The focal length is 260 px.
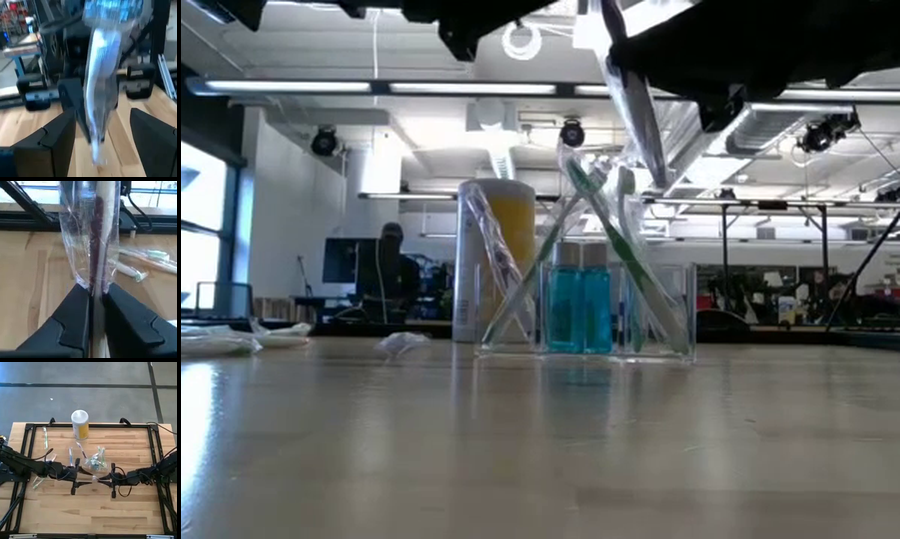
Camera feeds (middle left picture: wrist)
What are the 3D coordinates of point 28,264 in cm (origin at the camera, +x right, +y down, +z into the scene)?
(-10.5, -1.0, 45.5)

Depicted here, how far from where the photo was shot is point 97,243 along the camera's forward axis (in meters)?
0.091

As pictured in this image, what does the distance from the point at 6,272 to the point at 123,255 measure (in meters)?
0.216

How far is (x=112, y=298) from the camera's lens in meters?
0.090

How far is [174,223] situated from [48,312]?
1.299ft

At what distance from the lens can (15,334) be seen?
0.322 meters

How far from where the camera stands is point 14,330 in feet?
1.072

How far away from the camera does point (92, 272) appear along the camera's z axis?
9.4cm

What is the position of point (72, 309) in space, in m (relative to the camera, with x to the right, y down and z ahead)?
(-0.005, 0.012, 0.081)

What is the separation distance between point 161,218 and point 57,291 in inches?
13.87

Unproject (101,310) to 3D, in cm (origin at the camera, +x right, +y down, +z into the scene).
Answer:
(0.5, 1.4, 9.5)

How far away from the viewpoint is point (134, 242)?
0.551 meters

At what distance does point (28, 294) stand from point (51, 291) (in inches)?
1.35

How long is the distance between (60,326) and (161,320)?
0.091ft

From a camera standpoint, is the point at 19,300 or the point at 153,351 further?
the point at 19,300

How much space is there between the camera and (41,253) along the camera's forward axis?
0.487 meters

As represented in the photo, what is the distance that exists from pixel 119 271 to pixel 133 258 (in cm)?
5.5

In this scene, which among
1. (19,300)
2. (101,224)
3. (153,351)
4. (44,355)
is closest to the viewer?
(44,355)

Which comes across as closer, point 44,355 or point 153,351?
point 44,355

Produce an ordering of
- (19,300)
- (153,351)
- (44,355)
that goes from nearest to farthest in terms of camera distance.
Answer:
(44,355)
(153,351)
(19,300)

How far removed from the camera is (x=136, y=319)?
0.075 metres

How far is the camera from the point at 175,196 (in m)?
2.870
